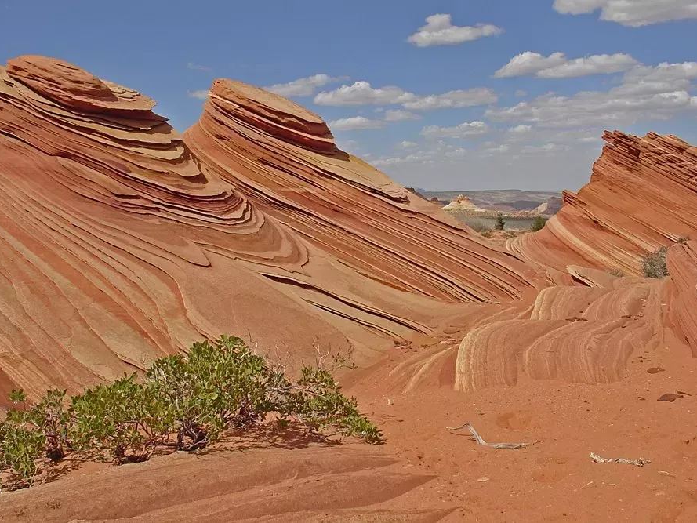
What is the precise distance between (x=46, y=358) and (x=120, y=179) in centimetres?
471

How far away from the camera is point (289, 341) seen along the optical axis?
13.2m

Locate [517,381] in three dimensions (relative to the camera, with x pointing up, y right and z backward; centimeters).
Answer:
(-182, 256, -1058)

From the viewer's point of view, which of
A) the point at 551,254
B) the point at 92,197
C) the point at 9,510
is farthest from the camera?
the point at 551,254

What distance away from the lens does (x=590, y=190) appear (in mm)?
31675

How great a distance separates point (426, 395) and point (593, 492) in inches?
189

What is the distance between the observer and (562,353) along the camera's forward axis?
1118cm

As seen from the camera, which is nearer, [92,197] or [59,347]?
[59,347]

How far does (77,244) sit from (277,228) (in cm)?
550

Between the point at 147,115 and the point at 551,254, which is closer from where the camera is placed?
the point at 147,115

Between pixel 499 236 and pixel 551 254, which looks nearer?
pixel 551 254

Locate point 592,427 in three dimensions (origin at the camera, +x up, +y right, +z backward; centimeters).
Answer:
(-192, 282, -807)

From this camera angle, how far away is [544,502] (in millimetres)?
5860

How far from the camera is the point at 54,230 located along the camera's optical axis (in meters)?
13.0

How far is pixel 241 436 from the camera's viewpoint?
7.32 metres

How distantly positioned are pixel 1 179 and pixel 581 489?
12.1 meters

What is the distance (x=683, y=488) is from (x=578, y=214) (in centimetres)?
2754

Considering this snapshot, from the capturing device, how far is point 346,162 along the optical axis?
20.9 metres

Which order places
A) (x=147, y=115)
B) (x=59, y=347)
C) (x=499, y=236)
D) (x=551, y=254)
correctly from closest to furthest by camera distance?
(x=59, y=347)
(x=147, y=115)
(x=551, y=254)
(x=499, y=236)

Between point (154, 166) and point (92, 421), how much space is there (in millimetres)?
9670

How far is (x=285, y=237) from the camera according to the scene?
17081 mm

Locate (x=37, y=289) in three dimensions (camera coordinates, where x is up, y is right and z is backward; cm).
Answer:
(-49, -544, -1199)

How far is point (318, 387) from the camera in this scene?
8393 mm
